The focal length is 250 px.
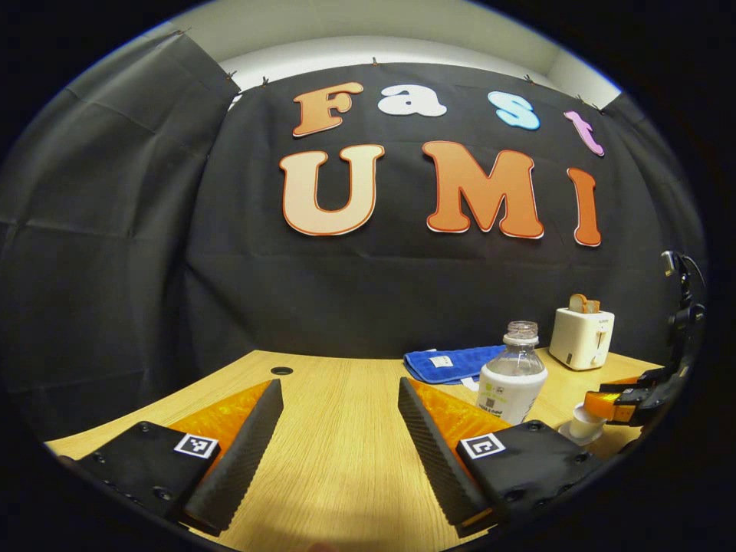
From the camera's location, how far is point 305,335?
708mm

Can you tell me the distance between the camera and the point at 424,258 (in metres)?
0.685

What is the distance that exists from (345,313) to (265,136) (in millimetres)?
843

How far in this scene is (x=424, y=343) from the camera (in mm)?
697

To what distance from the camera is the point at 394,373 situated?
569 millimetres

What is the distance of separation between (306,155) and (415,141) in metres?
0.373

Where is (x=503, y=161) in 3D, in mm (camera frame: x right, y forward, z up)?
(458, 637, 423)

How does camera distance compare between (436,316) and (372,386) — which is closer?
(372,386)

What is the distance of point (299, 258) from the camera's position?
71.0 centimetres

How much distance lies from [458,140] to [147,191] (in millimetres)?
1022

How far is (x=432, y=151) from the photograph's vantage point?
0.671 meters

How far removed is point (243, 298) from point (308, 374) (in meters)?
0.375

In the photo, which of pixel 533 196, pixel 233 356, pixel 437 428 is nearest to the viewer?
pixel 437 428

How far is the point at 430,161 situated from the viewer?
2.217 ft

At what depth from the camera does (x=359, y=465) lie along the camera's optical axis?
0.218m

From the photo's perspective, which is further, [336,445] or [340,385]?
[340,385]

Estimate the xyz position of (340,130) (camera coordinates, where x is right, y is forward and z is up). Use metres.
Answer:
(-0.080, 0.737, 0.594)

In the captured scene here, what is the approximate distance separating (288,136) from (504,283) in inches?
37.47

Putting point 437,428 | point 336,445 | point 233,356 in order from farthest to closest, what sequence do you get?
point 233,356 > point 336,445 > point 437,428

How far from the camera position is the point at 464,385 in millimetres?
473

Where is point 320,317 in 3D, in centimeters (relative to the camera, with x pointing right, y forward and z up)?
(-13.8, 70.5, -14.1)

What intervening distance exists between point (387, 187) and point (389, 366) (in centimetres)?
58.3

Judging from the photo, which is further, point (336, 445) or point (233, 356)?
point (233, 356)
